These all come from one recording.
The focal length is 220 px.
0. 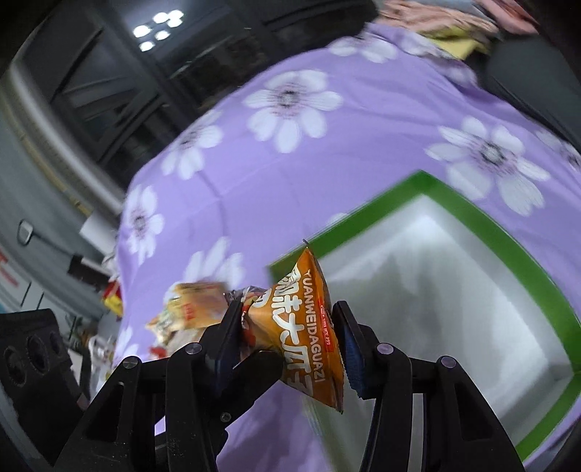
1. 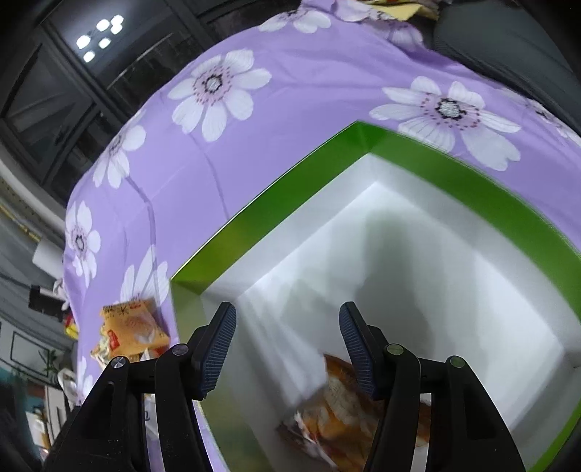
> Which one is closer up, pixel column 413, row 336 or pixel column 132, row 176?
pixel column 413, row 336
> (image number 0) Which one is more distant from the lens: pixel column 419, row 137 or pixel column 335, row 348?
pixel column 419, row 137
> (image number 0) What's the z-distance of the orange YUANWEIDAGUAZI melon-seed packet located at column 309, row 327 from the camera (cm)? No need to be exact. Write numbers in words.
nine centimetres
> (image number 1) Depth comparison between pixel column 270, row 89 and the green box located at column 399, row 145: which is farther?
pixel column 270, row 89
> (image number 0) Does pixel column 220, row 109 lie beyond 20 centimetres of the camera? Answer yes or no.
yes
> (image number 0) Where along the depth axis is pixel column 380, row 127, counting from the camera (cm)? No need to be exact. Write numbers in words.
thirty-nine centimetres
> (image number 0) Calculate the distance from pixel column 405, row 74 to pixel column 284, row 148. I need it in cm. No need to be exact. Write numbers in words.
thirty-six centimetres
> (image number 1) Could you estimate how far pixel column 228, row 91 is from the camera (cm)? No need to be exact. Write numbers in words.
thirty-eight centimetres
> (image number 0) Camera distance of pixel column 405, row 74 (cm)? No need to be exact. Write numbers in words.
thirty-five centimetres
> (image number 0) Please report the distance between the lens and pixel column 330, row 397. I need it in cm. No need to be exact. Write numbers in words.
nine centimetres
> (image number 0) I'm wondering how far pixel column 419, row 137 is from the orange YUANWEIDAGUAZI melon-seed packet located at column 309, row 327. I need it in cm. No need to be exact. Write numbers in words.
forty-two centimetres
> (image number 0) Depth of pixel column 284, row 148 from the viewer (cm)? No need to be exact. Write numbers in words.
forty-nine centimetres
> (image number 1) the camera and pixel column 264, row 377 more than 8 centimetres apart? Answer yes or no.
yes
